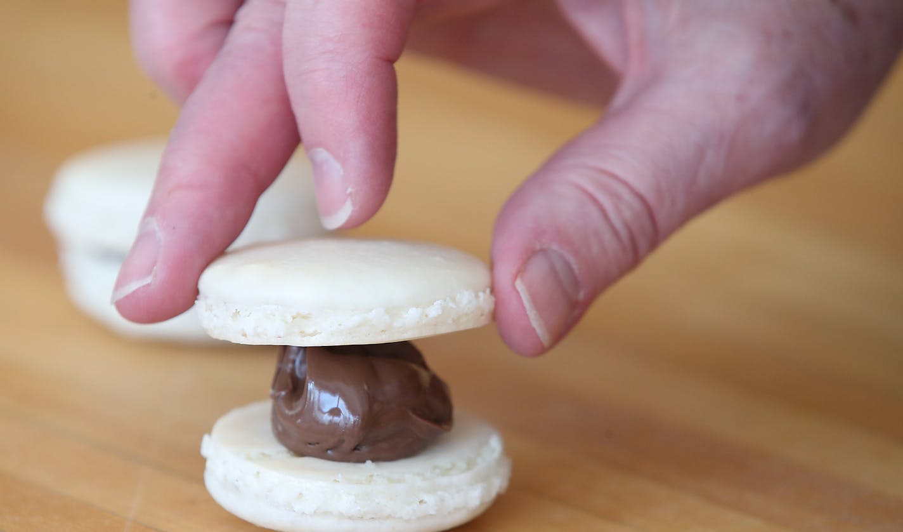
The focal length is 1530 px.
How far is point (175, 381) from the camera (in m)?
0.31
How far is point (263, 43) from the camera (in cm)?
27.8
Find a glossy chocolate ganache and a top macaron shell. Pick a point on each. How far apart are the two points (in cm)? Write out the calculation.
Glossy chocolate ganache: pixel (359, 402), depth ≈ 24.1 cm
Top macaron shell: pixel (342, 292), depth ≈ 22.8 cm
Difference in the image plane ≈ 1.8 cm
Depth difference = 24.1 - 22.8 = 1.3 cm
Total distance = √(difference in the image plane² + depth difference²) = √(1.8² + 1.3²) = 2.2 cm
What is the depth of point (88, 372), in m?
0.31
